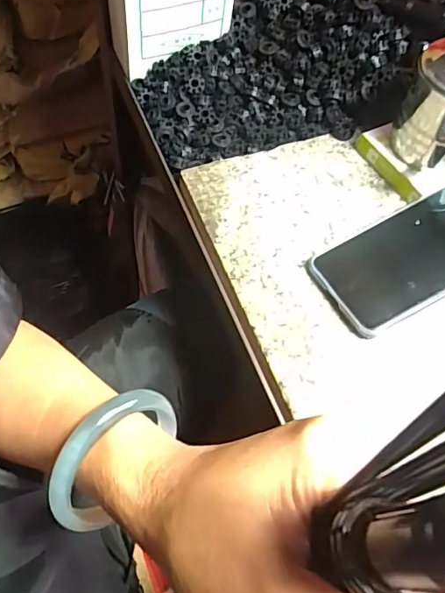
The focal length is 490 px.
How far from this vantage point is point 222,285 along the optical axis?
0.39 metres

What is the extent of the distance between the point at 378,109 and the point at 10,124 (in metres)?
0.91

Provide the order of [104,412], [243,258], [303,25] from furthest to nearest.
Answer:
[303,25], [243,258], [104,412]

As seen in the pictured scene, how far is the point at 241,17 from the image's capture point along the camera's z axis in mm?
501

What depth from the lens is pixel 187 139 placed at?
0.46 metres

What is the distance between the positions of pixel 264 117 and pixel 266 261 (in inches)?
6.89

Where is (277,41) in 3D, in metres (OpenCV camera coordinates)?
(0.058, -0.274, 0.505)

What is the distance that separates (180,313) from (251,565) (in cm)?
37.5

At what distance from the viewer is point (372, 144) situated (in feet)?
1.48

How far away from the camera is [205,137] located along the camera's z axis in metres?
0.46

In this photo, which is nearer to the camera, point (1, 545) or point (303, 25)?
point (1, 545)

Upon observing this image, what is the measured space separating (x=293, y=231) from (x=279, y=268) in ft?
0.13

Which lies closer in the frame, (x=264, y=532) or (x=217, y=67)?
(x=264, y=532)

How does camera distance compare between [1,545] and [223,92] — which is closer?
[1,545]

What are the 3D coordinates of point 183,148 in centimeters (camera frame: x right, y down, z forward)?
(-3.8, -14.4, 45.5)

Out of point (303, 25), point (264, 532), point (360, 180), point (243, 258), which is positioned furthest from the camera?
point (303, 25)

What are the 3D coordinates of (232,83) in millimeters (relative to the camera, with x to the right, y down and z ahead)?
(10, -218, 479)

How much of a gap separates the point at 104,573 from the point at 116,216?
0.65 meters

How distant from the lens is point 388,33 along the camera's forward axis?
1.535ft

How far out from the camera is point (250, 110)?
19.00 inches

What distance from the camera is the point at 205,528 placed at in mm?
163

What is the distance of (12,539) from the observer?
0.27 metres
